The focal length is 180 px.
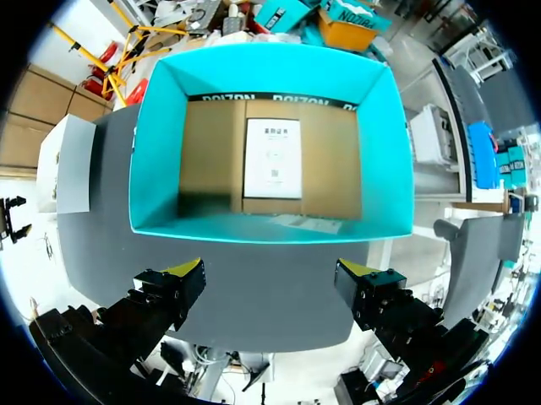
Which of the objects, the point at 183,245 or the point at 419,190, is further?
the point at 419,190

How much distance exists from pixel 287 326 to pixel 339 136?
458 mm

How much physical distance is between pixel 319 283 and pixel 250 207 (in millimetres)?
226

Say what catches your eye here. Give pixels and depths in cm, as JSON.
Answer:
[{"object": "teal box", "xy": [152, 152], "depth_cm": 23.5}]

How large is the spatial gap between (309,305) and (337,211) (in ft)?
0.74

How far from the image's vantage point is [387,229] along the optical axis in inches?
9.43

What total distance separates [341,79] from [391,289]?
0.33 m

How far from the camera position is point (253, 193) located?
346 millimetres

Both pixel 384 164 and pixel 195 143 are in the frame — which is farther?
pixel 195 143

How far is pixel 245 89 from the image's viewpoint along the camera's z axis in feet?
0.99

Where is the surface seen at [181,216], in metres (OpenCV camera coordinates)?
(-0.185, 0.033, 0.332)

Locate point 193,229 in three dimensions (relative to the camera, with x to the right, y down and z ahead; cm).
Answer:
(-10.2, 3.7, 21.5)

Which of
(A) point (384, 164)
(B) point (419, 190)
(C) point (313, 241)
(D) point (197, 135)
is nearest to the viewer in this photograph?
(C) point (313, 241)

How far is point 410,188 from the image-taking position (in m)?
0.20

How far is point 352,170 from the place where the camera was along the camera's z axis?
1.136 ft

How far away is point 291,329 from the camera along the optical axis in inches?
14.02

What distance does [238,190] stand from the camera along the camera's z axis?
1.134 feet

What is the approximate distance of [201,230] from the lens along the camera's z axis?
20.7 centimetres
